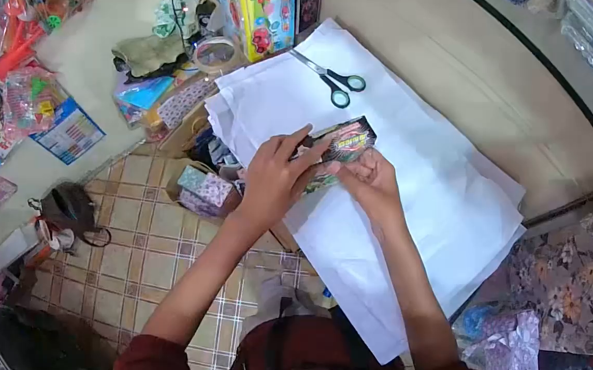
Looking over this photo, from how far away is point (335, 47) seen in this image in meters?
0.556

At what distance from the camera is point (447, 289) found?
1.440 feet

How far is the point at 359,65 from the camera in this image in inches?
21.52

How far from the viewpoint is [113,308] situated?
50.68 inches

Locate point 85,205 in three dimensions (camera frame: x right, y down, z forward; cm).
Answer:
(-110.9, 10.2, 141.1)

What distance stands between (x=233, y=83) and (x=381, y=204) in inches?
12.68

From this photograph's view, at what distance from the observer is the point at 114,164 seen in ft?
5.062

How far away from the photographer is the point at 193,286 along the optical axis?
365 mm

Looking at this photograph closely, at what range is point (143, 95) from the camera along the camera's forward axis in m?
1.008

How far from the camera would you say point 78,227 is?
1372mm

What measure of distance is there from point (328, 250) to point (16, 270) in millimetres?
1768

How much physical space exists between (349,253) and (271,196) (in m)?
0.161

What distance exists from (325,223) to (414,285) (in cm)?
16.7

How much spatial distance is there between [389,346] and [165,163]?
1.500 metres

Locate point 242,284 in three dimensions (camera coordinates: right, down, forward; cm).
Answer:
(-24.0, 45.1, 137.7)

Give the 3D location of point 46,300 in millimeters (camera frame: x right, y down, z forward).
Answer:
(-1325, 617, 1220)

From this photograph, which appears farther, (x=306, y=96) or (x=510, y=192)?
(x=306, y=96)

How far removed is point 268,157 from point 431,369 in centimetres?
36.4

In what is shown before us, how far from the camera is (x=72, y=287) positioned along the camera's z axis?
1289 millimetres
